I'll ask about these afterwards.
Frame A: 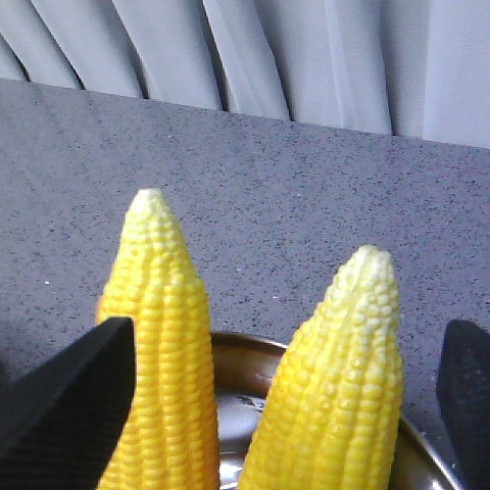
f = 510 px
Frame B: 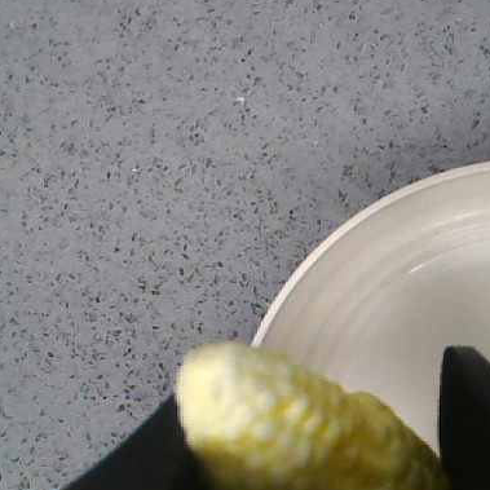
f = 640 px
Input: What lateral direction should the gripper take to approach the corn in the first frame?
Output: right
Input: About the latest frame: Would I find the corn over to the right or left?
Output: right
